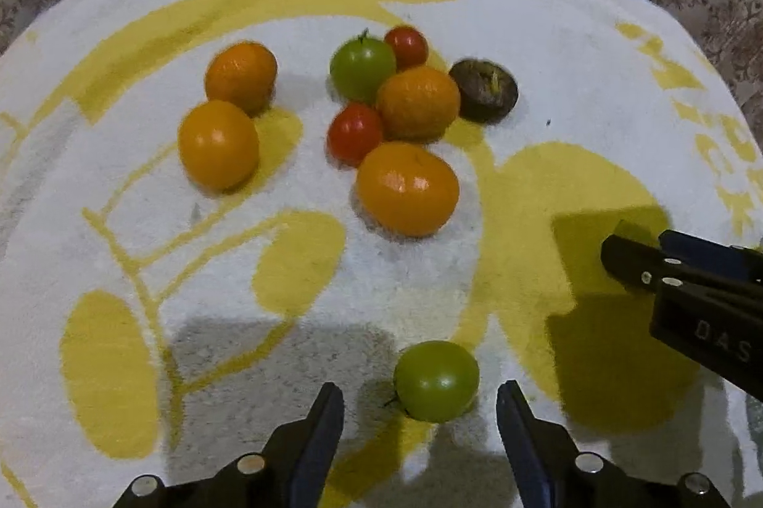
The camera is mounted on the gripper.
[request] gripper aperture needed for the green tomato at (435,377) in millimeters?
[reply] About 29 mm.
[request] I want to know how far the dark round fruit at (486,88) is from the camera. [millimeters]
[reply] About 169 mm.
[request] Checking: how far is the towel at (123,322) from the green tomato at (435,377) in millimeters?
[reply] About 132 mm.
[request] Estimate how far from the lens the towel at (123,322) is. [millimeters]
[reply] About 124 mm.
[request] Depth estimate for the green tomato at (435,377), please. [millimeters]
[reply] About 123 mm.
